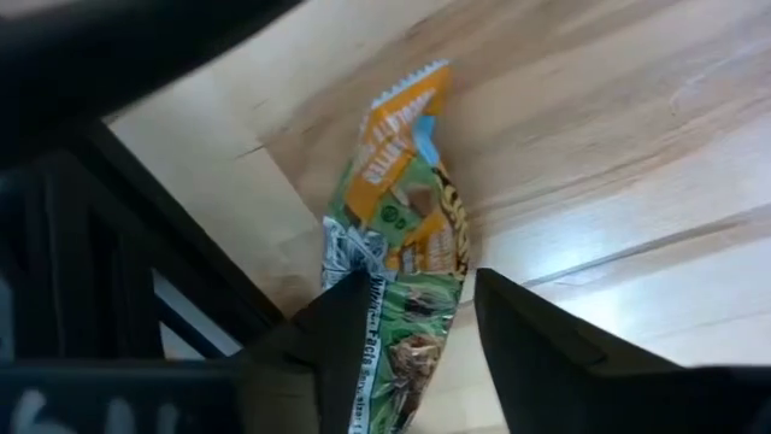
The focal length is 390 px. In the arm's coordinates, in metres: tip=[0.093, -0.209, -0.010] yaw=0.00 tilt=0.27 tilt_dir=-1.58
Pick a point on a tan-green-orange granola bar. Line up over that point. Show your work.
Tan-green-orange granola bar: pixel (404, 229)
Going straight down, the gripper lands at: (424, 289)
Gap right in the image: about -0.007 m
Gap up in the image: about 0.028 m
Image right, in the arm's axes = (cos(yaw), sin(yaw)) = (cos(0.00), sin(0.00)) = (1.000, 0.000)
Image up, in the arm's axes = (-sin(yaw), cos(yaw)) = (0.000, 1.000)
Move = gap right * image right + gap up * image up = -0.007 * (1.000, 0.000) + 0.028 * (0.000, 1.000) = (-0.007, 0.028) m
Target = tip + move = (0.093, -0.209) + (-0.007, 0.028) = (0.086, -0.181) m
Length of the move = sqrt((-0.007)^2 + 0.028^2) = 0.029 m
Lined up to begin with (within 0.02 m)? 0.029 >= 0.02, so no
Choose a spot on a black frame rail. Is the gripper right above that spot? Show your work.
Black frame rail: pixel (146, 241)
Going straight down, the gripper lands at: (424, 289)
Gap right in the image: about -0.069 m
Gap up in the image: about 0.021 m
Image right, in the arm's axes = (cos(yaw), sin(yaw)) = (cos(0.00), sin(0.00)) = (1.000, 0.000)
Image up, in the arm's axes = (-sin(yaw), cos(yaw)) = (0.000, 1.000)
Move = gap right * image right + gap up * image up = -0.069 * (1.000, 0.000) + 0.021 * (0.000, 1.000) = (-0.069, 0.021) m
Target = tip + move = (0.093, -0.209) + (-0.069, 0.021) = (0.024, -0.188) m
Length of the move = sqrt((-0.069)^2 + 0.021^2) = 0.072 m
Lined up (within 0.02 m)? 0.072 >= 0.02, so no
